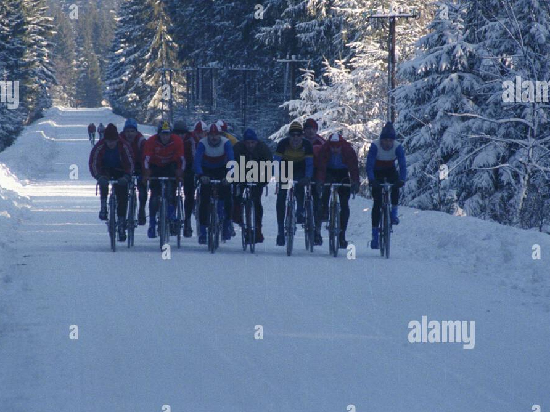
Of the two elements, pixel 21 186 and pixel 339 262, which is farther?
pixel 21 186

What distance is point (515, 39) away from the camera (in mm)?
28400

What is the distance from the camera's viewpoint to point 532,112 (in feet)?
91.6

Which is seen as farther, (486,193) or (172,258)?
(486,193)

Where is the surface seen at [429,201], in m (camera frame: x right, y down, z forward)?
(4.95, -0.14, 29.56)

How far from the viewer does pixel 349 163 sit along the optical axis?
1586 cm

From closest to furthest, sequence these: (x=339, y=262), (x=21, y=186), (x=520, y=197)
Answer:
(x=339, y=262) → (x=520, y=197) → (x=21, y=186)

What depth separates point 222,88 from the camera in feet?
188

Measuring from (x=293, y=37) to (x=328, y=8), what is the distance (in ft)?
9.33

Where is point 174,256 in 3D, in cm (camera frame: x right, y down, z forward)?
(-164, 83, 1504)

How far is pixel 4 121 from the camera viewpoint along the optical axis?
63.3 metres

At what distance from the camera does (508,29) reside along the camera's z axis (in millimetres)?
28520

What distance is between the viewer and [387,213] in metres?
15.4

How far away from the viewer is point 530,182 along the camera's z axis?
28.3m

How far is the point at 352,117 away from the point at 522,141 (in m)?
8.44

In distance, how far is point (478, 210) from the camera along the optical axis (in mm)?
28000

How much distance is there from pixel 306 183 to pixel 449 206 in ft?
49.3

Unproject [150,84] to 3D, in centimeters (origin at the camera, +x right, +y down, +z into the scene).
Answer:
(-1069, -1040, 7847)

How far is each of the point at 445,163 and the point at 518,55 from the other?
12.8ft

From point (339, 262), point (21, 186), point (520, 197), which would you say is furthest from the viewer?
point (21, 186)

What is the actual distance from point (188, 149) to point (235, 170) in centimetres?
179

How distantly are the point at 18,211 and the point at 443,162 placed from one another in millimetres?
12889

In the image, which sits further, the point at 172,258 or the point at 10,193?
the point at 10,193
